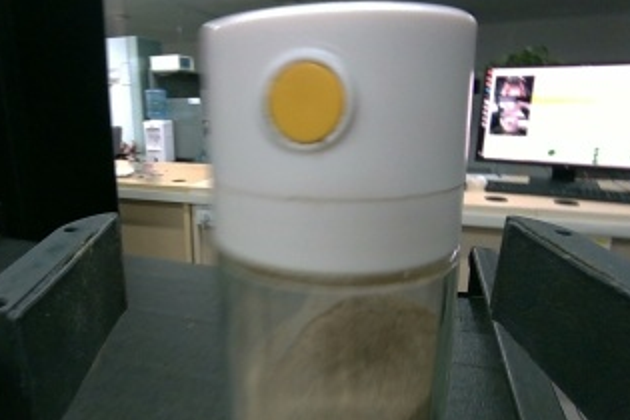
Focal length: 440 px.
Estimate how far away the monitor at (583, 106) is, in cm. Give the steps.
True size: about 31.0 cm
Edge pixels: (583, 67), (585, 168)
Apparent size = sqrt((585 - 583)^2 + (168 - 67)^2) = 101 px
Distance = focal length * true size / apparent size = 440 * 31.0 / 101 = 135.0 cm
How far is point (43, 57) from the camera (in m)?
1.243
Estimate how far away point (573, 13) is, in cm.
498.8
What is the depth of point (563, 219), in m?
1.185
